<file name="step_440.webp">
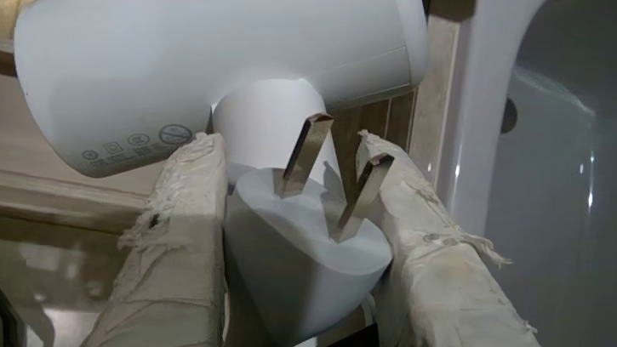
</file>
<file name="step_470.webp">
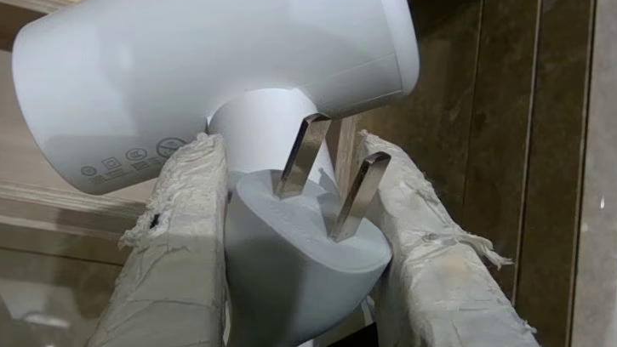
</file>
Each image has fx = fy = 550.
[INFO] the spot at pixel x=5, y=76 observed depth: 58.3 centimetres
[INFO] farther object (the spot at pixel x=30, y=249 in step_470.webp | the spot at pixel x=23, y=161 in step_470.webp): the spot at pixel x=30, y=249 in step_470.webp
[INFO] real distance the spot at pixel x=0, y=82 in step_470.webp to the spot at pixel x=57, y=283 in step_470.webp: 37.7 centimetres
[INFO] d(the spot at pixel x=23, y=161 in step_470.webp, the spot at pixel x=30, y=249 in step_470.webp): 29.2 centimetres
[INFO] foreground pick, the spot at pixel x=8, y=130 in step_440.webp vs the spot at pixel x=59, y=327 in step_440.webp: the spot at pixel x=8, y=130 in step_440.webp
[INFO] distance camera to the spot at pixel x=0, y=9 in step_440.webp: 76.9 centimetres
